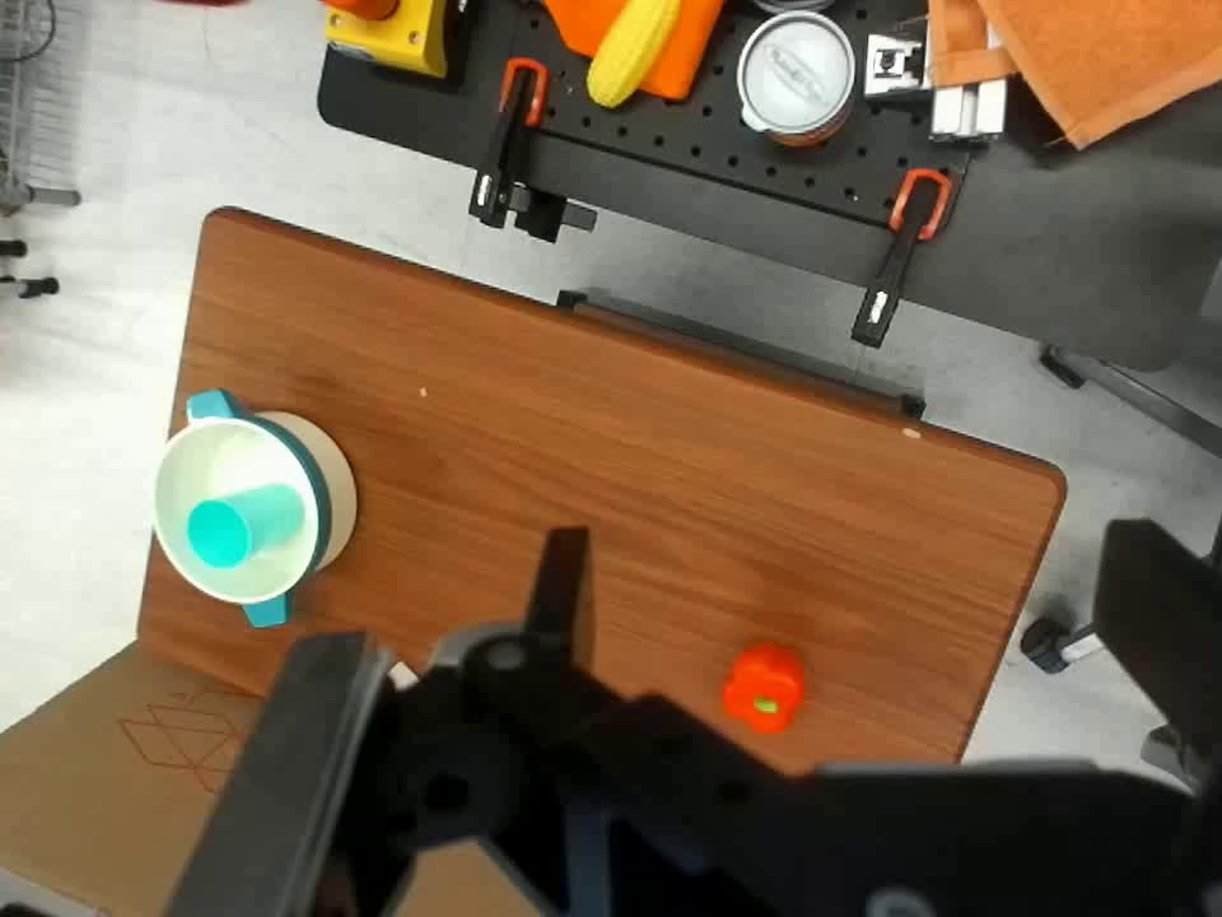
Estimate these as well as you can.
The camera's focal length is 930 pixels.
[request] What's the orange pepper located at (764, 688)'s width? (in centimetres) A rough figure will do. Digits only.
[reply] 5
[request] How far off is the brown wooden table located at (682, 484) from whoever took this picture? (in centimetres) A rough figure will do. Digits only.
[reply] 60
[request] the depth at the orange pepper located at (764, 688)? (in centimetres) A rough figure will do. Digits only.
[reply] 57
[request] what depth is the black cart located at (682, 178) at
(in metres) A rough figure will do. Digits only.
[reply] 0.61
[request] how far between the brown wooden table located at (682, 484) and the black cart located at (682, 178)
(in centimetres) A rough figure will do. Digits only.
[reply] 20
